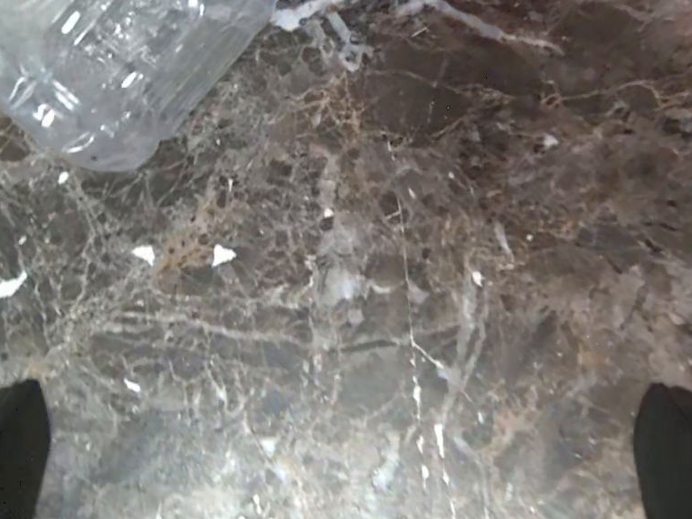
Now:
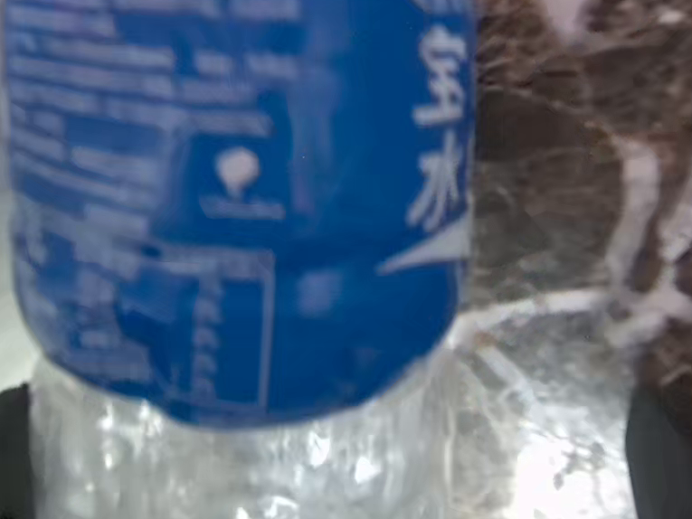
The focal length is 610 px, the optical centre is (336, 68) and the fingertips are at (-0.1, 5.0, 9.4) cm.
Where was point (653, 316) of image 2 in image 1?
[418, 2]
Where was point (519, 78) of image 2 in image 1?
out of view
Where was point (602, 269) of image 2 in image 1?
out of view
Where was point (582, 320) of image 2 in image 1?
[385, 2]
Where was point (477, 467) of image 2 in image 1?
[305, 79]
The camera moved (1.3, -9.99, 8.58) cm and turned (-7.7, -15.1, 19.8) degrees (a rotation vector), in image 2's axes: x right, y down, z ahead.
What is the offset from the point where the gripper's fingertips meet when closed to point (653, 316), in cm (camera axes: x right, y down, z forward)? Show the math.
Same point in image 1: (418, 2)
Lens distortion: small
Corrected for the turn = (418, 2) rotated by (7.7, 15.1, -19.8) degrees = (547, -145)
Parallax in y = -145 - 316 = -461 px
Pixels from centre = -145 - 68 = -213 px
Depth = (focal length × move down - pixels from centre × move ahead) / parallax = (610 × (-9.99) - (-213) × 8.58) / (-461) = (-6093.9 - (-1827.54)) / (-461) = -4266.36 / (-461) = 9.3 cm
Right of the camera ≈ 4.8 cm
Down from the camera ≈ 3.5 cm
Offset = (right, down, depth) - fingertips = (4.8, 3.5, 9.3) - (-0.1, 5.0, 9.4) = (4.9, -1.5, -0.1) cm
Between the fingers? maybe
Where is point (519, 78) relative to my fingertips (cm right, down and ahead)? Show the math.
Same point in image 1: out of view, so can't triangulate
Depth by eye ≈ 10.4 cm
Right of the camera = (x - centre x) × depth / focal length = (519 - 336) × 10.4 / 610 = 3.1 cm
Down from the camera = (y - centre y) × depth / focal length = (78 - 68) × 10.4 / 610 = 0.2 cm
Offset = (right, down, depth) - fingertips = (3.1, 0.2, 10.4) - (-0.1, 5.0, 9.4) = (3.2, -4.8, 1.0) cm
Between the fingers? no
